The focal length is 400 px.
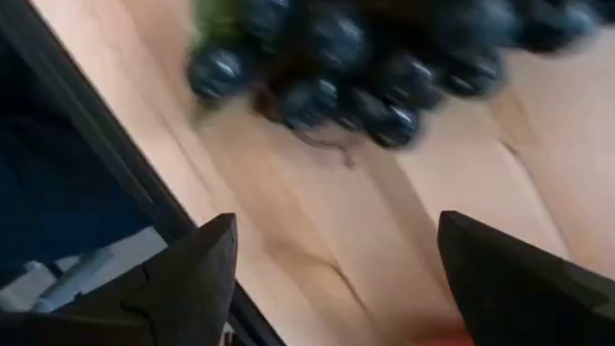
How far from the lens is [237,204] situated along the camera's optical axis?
0.558 ft

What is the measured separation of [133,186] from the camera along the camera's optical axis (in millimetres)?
184

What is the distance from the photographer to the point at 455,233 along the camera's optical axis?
95mm

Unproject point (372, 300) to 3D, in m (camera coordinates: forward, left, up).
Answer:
(0.172, -0.028, -0.054)

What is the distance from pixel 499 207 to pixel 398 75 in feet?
0.23

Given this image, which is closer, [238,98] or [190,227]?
[238,98]

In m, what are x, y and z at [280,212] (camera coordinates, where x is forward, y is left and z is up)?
(0.166, 0.011, -0.016)

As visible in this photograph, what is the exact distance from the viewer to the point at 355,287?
17.2cm

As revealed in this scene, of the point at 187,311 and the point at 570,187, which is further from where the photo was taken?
the point at 570,187

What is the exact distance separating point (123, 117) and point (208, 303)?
11.4cm

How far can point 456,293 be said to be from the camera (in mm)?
97

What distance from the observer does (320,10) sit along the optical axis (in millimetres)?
94

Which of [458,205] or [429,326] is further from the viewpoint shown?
[429,326]

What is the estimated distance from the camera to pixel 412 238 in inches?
6.07

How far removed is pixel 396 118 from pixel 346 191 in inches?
1.85

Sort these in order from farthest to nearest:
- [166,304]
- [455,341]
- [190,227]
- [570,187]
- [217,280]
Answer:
1. [190,227]
2. [455,341]
3. [570,187]
4. [217,280]
5. [166,304]

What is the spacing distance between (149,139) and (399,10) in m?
0.12

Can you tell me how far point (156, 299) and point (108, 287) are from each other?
0.42 inches

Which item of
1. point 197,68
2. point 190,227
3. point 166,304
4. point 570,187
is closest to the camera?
point 166,304

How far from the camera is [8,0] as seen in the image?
15.4 centimetres

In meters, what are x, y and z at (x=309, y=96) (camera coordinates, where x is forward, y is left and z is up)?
(0.113, -0.001, 0.022)

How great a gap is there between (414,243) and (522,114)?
0.06 metres

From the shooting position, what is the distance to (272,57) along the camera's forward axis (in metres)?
0.12
